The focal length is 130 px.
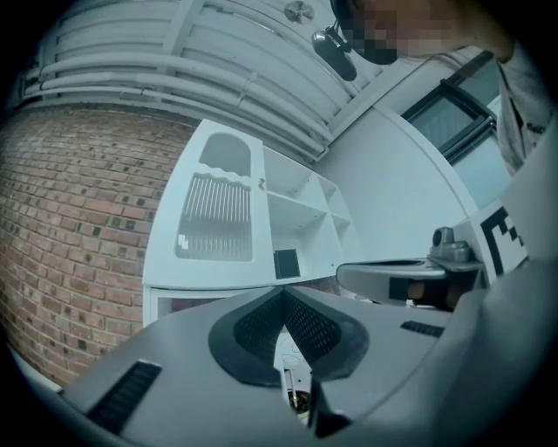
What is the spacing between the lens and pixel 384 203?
91.0 centimetres

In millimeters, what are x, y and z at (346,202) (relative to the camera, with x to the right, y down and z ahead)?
(654, -188, 1212)

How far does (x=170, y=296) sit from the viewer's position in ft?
0.65

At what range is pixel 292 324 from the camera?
0.09 metres

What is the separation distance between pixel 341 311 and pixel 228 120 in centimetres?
139.4

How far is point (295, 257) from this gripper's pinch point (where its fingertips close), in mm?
422

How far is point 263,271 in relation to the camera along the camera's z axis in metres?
0.32

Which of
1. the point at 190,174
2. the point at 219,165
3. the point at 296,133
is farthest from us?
the point at 296,133

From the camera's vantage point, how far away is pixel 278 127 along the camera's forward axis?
103.7 cm

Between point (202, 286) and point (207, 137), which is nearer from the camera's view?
point (202, 286)

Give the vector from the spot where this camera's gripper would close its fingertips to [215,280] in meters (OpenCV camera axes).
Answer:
(-0.144, 0.071, 0.140)

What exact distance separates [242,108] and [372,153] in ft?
4.01

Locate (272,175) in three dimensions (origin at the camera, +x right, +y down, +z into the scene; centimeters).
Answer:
(-4.8, -28.7, 79.3)

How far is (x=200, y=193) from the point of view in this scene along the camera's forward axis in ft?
1.05

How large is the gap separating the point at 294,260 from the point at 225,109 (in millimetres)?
1245

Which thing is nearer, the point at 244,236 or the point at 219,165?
the point at 244,236

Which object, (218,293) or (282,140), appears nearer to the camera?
(218,293)

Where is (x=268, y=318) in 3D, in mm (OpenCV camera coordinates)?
(-8, 67, 80)

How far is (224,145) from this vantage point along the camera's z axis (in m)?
0.45

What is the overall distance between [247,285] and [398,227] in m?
1.11

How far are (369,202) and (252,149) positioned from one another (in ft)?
3.41

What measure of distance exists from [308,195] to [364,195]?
0.64m

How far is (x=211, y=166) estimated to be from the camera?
1.220 ft

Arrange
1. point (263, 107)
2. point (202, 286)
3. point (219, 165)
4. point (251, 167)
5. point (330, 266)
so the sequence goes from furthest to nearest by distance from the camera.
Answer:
point (263, 107)
point (330, 266)
point (251, 167)
point (219, 165)
point (202, 286)

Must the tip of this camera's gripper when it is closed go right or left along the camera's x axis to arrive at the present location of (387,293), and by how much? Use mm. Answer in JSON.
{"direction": "right", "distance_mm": 78}

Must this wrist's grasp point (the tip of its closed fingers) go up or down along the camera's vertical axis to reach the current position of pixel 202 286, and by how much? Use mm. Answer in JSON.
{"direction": "down", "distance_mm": 79}

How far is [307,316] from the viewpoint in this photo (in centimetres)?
7.2
